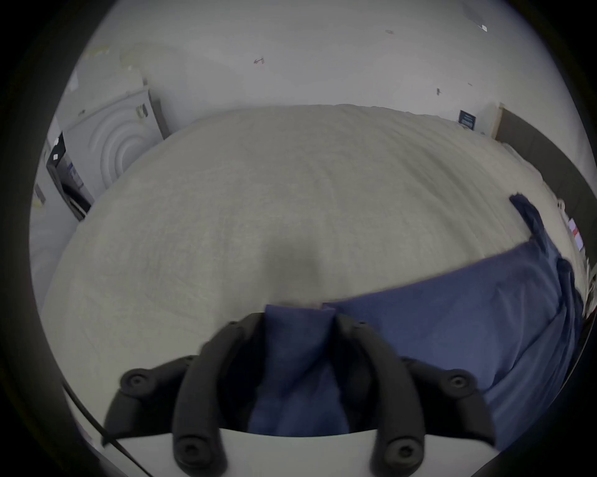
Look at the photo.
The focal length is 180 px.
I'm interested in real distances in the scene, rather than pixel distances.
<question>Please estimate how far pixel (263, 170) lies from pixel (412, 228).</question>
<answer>193mm.</answer>
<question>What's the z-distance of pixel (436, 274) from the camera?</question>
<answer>116mm.</answer>
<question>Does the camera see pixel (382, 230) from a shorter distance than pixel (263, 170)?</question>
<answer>Yes.</answer>
